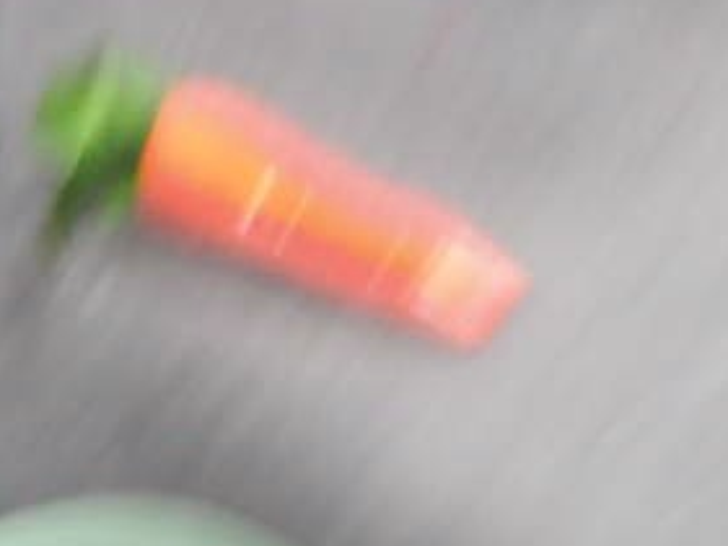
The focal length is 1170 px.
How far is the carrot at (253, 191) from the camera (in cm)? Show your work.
Physical size ≈ 17.7 cm
Edges: (41, 137), (506, 256)
Apparent size = √((506 - 41)² + (256 - 137)²) = 480 px
Depth = focal length · physical size / apparent size = 1170 · 17.7 / 480 = 43.1 cm
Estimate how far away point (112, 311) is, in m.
0.439
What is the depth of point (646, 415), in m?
0.393
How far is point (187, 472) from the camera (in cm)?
40.5
